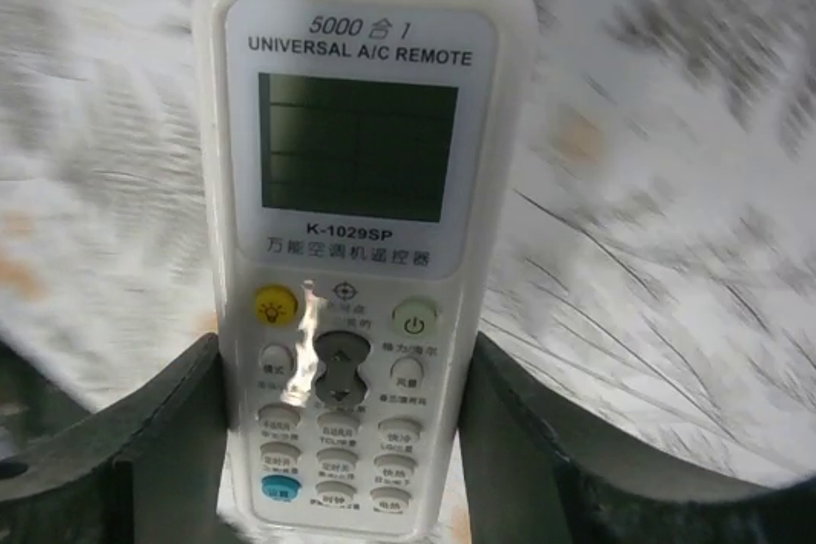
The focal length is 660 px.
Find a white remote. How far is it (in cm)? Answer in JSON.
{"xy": [366, 40], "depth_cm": 8.7}
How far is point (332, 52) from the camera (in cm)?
8.8
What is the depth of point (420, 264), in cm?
10.6
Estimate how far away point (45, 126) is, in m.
0.33
